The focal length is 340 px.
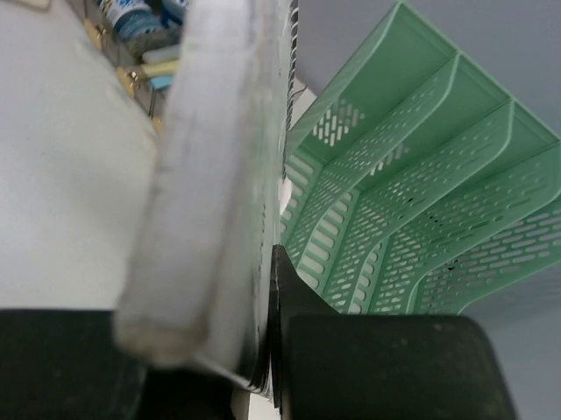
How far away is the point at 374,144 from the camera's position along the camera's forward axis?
0.412m

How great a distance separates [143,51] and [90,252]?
10.98 inches

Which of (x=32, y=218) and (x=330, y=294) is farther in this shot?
(x=330, y=294)

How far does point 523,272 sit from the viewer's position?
42.0 centimetres

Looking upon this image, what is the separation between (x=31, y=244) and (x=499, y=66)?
60.5 centimetres

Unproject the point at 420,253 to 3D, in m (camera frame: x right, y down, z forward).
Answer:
(0.200, 0.055, 0.491)

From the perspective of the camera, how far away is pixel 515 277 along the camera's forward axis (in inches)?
16.73

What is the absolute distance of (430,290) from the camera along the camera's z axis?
0.547 meters

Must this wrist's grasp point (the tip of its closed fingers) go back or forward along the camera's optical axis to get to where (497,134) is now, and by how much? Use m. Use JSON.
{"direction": "forward", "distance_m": 0.198}

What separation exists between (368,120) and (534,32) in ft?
0.692

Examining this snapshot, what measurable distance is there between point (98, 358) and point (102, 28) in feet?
1.769

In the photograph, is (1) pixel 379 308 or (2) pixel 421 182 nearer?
(2) pixel 421 182

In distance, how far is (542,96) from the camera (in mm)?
439

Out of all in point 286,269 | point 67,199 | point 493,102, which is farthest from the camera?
point 67,199

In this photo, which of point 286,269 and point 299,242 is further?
point 299,242

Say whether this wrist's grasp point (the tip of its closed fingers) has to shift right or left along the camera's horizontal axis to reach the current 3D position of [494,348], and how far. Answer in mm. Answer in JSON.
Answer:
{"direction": "right", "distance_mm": 26}

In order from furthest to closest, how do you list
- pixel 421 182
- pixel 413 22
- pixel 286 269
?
pixel 421 182 > pixel 413 22 > pixel 286 269

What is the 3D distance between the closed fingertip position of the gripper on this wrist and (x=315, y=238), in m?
0.373

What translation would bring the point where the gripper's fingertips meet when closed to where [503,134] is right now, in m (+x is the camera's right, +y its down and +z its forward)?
(0.228, -0.097, 0.189)

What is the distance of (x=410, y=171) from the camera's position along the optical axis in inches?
18.85

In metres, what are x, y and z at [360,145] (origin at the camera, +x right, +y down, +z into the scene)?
(0.107, -0.093, 0.460)

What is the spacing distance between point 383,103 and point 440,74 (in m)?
0.083

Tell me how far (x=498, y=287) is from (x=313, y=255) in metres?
0.245

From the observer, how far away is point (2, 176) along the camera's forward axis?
1.245ft

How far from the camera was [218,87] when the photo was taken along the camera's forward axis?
0.203ft

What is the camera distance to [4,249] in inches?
14.10

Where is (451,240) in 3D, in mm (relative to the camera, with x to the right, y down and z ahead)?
(224, 33, 446)
